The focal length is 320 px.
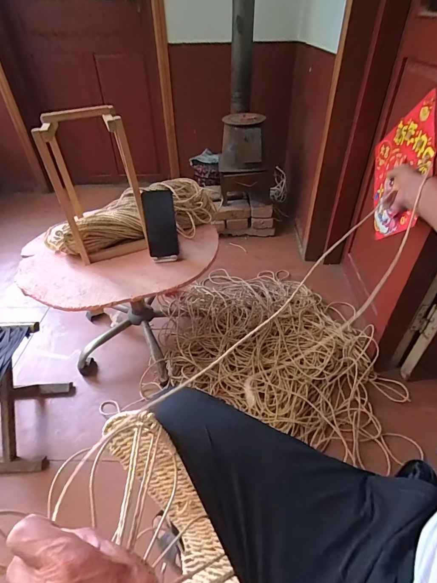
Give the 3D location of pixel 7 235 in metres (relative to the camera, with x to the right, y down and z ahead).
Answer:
(-1.240, -0.332, 1.887)

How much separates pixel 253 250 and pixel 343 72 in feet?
2.802

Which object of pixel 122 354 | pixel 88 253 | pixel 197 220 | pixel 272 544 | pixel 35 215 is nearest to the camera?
pixel 272 544

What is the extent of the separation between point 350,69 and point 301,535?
0.954 m

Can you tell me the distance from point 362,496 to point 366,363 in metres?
0.653

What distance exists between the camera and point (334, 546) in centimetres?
36.5

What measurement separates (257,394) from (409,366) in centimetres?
48.3

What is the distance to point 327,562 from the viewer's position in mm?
356

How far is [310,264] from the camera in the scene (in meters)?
1.513

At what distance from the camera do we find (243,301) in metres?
1.206

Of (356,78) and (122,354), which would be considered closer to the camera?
(356,78)

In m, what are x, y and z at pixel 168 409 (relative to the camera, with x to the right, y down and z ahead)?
(-0.066, 0.156, 0.426)

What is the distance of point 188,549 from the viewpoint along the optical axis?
18.58 inches

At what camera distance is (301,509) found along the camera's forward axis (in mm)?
391

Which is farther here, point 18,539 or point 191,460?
point 191,460

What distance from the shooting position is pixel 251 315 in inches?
45.36

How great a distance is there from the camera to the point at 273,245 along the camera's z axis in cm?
161.2

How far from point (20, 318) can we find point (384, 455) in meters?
1.339

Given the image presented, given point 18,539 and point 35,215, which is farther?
point 35,215

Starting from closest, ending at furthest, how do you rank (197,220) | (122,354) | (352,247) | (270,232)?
(197,220) < (122,354) < (352,247) < (270,232)

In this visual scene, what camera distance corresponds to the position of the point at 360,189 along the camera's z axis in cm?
125.5

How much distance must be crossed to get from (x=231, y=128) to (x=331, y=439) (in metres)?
1.243

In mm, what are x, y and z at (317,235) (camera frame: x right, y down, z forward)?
(441, -252, 1431)
